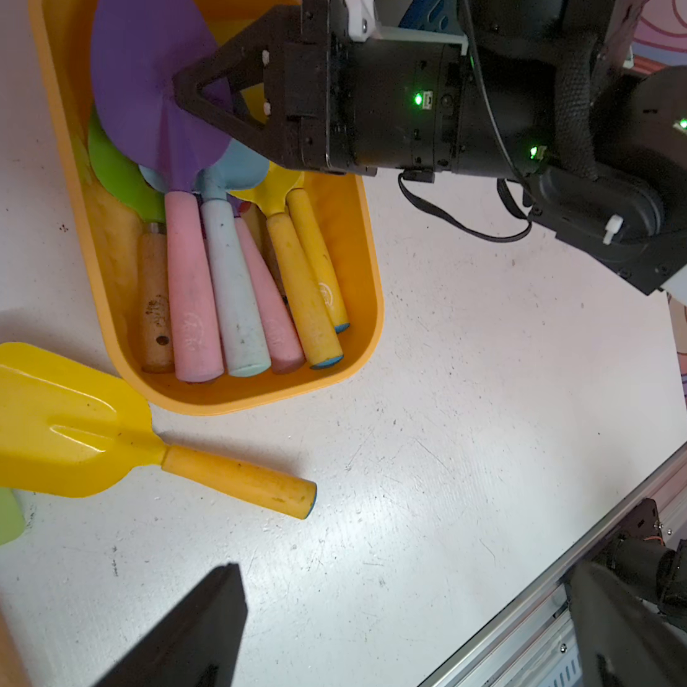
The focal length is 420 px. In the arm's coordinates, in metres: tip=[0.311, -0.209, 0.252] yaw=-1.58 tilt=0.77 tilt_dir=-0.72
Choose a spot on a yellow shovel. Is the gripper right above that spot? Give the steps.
Yellow shovel: pixel (50, 427)
Spot straight below the gripper: (229, 460)
Gap right in the picture ≈ -0.096 m
Gap up in the picture ≈ 0.024 m
Picture right, in the arm's axes = (cos(yaw), sin(yaw)) = (cos(-1.58), sin(-1.58)) = (-0.009, -1.000)
Picture up, in the arm's axes = (-sin(yaw), cos(yaw)) = (1.000, -0.009)
Move = gap right × picture right + gap up × picture up = -0.096 × (-0.009, -1.000) + 0.024 × (1.000, -0.009) = (0.025, 0.096) m
Target = tip + move = (0.311, -0.209) + (0.025, 0.096) = (0.336, -0.113) m
Length of the move = √(0.025² + 0.096²) = 0.099 m
Lined up (within 0.02 m)? 0.099 ≥ 0.02, so no
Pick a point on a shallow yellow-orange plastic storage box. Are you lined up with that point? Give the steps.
Shallow yellow-orange plastic storage box: pixel (182, 399)
Spot straight below the gripper: (229, 460)
Gap right in the picture ≈ -0.033 m
Gap up in the picture ≈ 0.039 m
Picture right, in the arm's axes = (cos(yaw), sin(yaw)) = (cos(-1.58), sin(-1.58)) = (-0.009, -1.000)
Picture up, in the arm's axes = (-sin(yaw), cos(yaw)) = (1.000, -0.009)
Move = gap right × picture right + gap up × picture up = -0.033 × (-0.009, -1.000) + 0.039 × (1.000, -0.009) = (0.039, 0.033) m
Target = tip + move = (0.311, -0.209) + (0.039, 0.033) = (0.350, -0.176) m
Length of the move = √(0.039² + 0.033²) = 0.051 m
Lined up (within 0.02 m)? 0.051 ≥ 0.02, so no
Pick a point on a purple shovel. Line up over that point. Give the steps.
Purple shovel: pixel (153, 35)
Spot straight below the gripper: (229, 460)
Gap right in the picture ≈ -0.055 m
Gap up in the picture ≈ 0.229 m
Picture right, in the arm's axes = (cos(yaw), sin(yaw)) = (cos(-1.58), sin(-1.58)) = (-0.009, -1.000)
Picture up, in the arm's axes = (-sin(yaw), cos(yaw)) = (1.000, -0.009)
Move = gap right × picture right + gap up × picture up = -0.055 × (-0.009, -1.000) + 0.229 × (1.000, -0.009) = (0.229, 0.053) m
Target = tip + move = (0.311, -0.209) + (0.229, 0.053) = (0.540, -0.156) m
Length of the move = √(0.229² + 0.053²) = 0.235 m
Lined up to begin with (within 0.02 m)? 0.235 ≥ 0.02, so no
